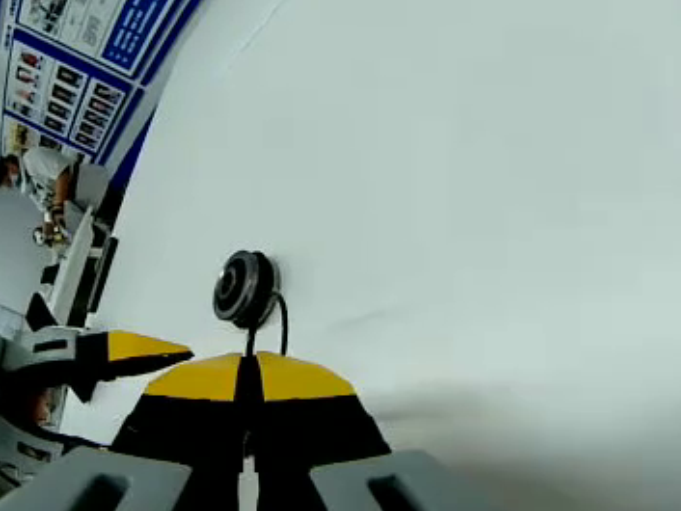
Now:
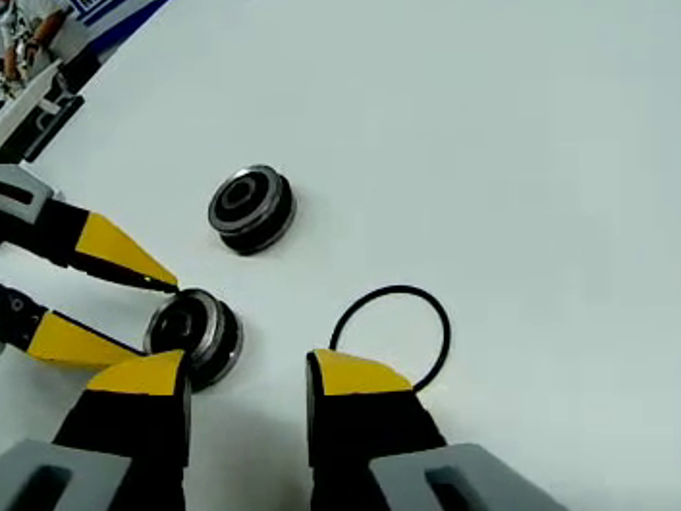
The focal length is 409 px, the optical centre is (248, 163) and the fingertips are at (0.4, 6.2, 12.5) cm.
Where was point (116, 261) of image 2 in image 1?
[139, 354]
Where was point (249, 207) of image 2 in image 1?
[237, 291]
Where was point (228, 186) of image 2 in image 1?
[221, 281]
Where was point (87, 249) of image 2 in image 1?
[117, 356]
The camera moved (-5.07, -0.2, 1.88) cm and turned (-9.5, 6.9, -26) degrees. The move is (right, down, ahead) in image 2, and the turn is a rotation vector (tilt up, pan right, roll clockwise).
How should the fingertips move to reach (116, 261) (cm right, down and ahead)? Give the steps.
In image 1: (139, 354)
Lens distortion: too large to triangulate
Depth by eye ≈ 15.9 cm
Right of the camera ≈ -5.4 cm
Down from the camera ≈ 4.0 cm
Offset = (right, down, depth) − fingertips = (-5.4, 4.0, 15.9) − (0.4, 6.2, 12.5) = (-5.8, -2.2, 3.4) cm
Between the fingers? no
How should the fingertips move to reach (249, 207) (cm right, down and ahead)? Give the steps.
In image 1: (237, 291)
Lens distortion: small
Without the rotation = (237, 291) rotated by (9.5, -6.9, 26) degrees = (151, 195)
Shift in x = 151 − 249 = -98 px
Pixels from centre = 151 − 248 = -97 px
Depth = (focal length × move right − pixels from centre × move ahead) / shift = (409 × (-5.07) − (-97) × 1.88) / (-98) = (-2073.63 − (-182.36)) / (-98) = -1891.27 / (-98) = 19.3 cm
Right of the camera = (x − centre x) × depth / focal length = (249 − 248) × 19.3 / 409 = 0.0 cm
Down from the camera = (y − centre y) × depth / focal length = (207 − 163) × 19.3 / 409 = 2.1 cm
Offset = (right, down, depth) − fingertips = (0.0, 2.1, 19.3) − (0.4, 6.2, 12.5) = (-0.4, -4.1, 6.8) cm
Between the fingers? no
